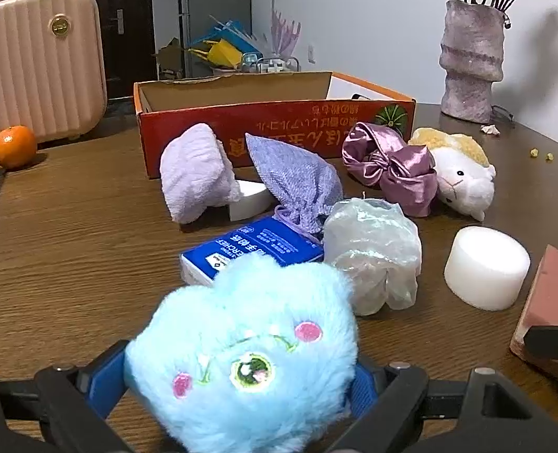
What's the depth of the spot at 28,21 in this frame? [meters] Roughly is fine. About 0.40 meters
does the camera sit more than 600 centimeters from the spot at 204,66 No
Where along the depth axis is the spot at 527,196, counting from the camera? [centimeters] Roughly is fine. About 41 centimeters
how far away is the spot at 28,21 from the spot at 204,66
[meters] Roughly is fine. About 2.65 meters
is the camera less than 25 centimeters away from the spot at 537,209 No
